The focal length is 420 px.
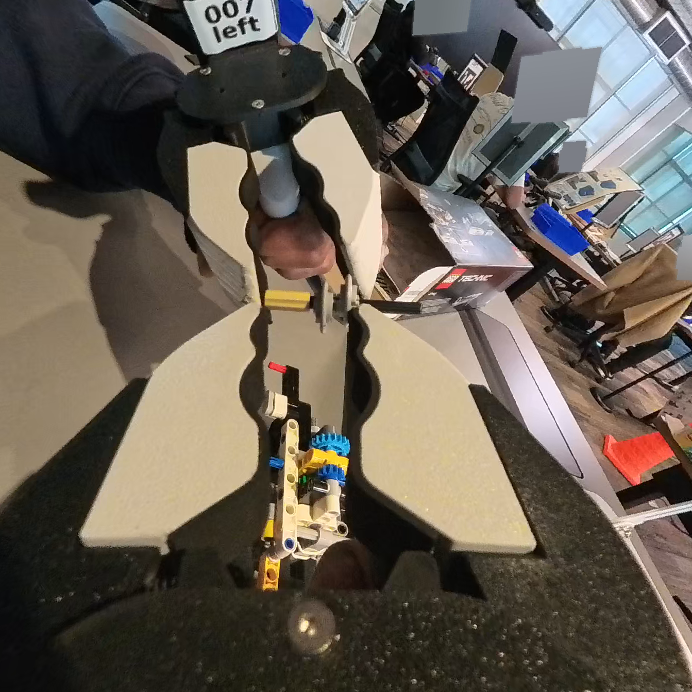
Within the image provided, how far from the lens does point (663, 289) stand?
286.3 cm

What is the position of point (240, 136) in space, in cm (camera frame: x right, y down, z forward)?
(-5.0, -9.7, 18.5)

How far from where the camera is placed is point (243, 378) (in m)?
0.094

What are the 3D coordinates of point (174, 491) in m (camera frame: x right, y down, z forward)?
(-0.029, 0.024, 0.068)

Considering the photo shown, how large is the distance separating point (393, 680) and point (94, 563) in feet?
0.140

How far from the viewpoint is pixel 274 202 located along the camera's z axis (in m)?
0.214

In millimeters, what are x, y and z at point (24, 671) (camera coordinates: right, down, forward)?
(-36, 36, 43)

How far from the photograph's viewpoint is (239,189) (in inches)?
6.52

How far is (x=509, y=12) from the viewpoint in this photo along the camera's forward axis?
4.896 metres

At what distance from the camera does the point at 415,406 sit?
9.0 centimetres

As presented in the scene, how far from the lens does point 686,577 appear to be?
2619 millimetres

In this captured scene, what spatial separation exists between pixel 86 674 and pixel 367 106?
8.08 inches

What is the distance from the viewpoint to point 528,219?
2385 mm

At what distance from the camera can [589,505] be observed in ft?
0.243

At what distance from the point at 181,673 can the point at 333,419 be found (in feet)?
0.894

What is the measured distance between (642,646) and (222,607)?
0.174 feet
